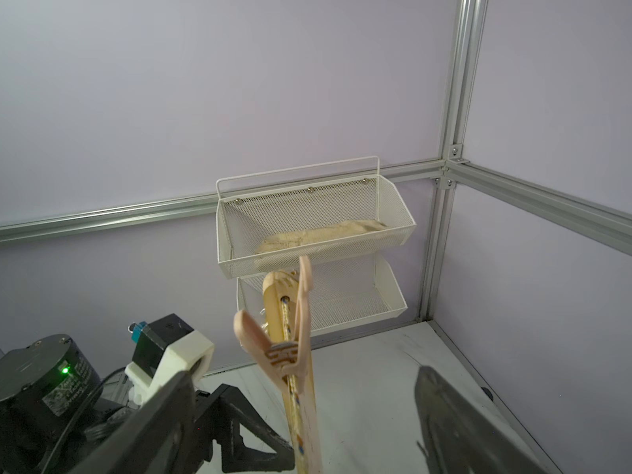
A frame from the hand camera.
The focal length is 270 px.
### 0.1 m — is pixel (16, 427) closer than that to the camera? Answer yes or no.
No

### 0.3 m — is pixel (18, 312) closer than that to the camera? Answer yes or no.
No

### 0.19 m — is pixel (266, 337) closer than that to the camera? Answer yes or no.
Yes

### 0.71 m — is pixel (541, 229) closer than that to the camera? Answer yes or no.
Yes

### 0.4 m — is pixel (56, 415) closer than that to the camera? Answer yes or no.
Yes

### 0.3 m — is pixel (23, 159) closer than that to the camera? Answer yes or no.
No

